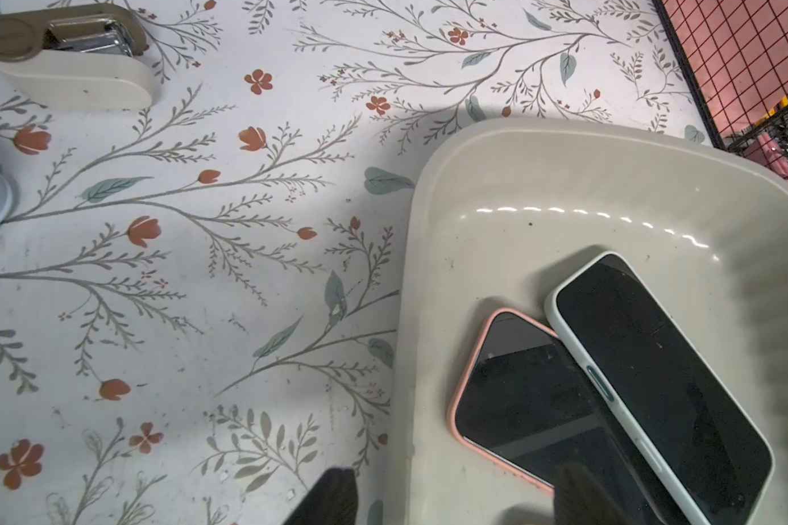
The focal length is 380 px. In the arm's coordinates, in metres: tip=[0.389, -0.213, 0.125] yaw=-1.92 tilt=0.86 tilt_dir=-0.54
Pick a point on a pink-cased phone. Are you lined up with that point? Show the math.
Pink-cased phone: at (509, 466)
Where the gripper would land if lowered straight down: (401, 457)
Error right in the picture: about 0.053 m
Error up in the picture: about -0.004 m
Picture right, in the arm's axes = (cos(yaw), sin(yaw)) = (cos(-1.92), sin(-1.92)) = (-0.342, -0.940)
Picture up, in the arm's axes = (-sin(yaw), cos(yaw)) = (0.940, -0.342)
Move = error right * picture right + error up * picture up = 0.053 * (-0.342, -0.940) + (-0.004) * (0.940, -0.342) = (-0.022, -0.048) m
Target = tip + move = (0.389, -0.213) + (-0.022, -0.048) = (0.367, -0.261) m
Distance to move = sqrt((-0.022)^2 + (-0.048)^2) = 0.053 m
Lined up (within 0.02 m)? 0.053 >= 0.02, so no
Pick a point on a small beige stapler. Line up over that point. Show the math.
Small beige stapler: at (61, 52)
Where the gripper would land if lowered straight down: (401, 457)
Error right in the picture: about -0.183 m
Error up in the picture: about 0.177 m
Picture right, in the arm's axes = (cos(yaw), sin(yaw)) = (cos(-1.92), sin(-1.92)) = (-0.342, -0.940)
Picture up, in the arm's axes = (-sin(yaw), cos(yaw)) = (0.940, -0.342)
Move = error right * picture right + error up * picture up = -0.183 * (-0.342, -0.940) + 0.177 * (0.940, -0.342) = (0.229, 0.111) m
Target = tip + move = (0.389, -0.213) + (0.229, 0.111) = (0.618, -0.102) m
Distance to move = sqrt(0.229^2 + 0.111^2) = 0.254 m
Lined up already (within 0.02 m)? 0.254 >= 0.02, so no
